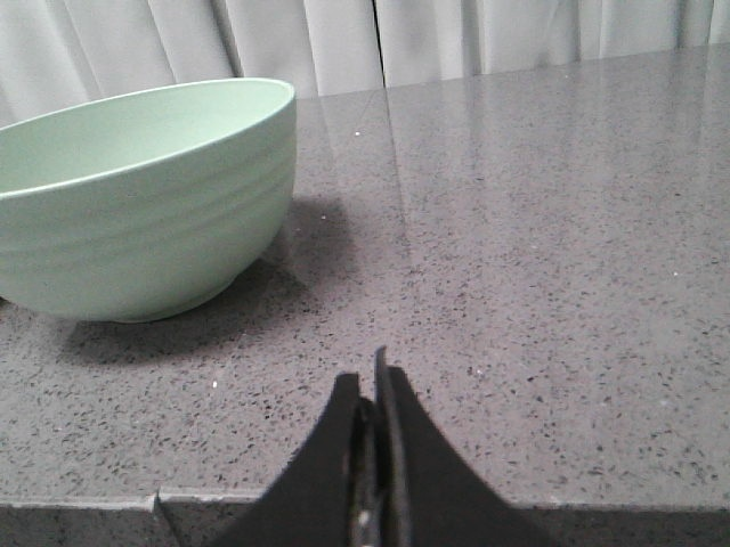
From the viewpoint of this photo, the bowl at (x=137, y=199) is 224 mm away.
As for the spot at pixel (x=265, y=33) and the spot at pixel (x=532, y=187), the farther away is the spot at pixel (x=265, y=33).
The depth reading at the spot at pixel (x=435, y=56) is 722 mm.
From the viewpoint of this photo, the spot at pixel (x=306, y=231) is 378 mm away.
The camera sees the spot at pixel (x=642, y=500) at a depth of 171 mm.
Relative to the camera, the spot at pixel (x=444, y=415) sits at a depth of 213 mm.
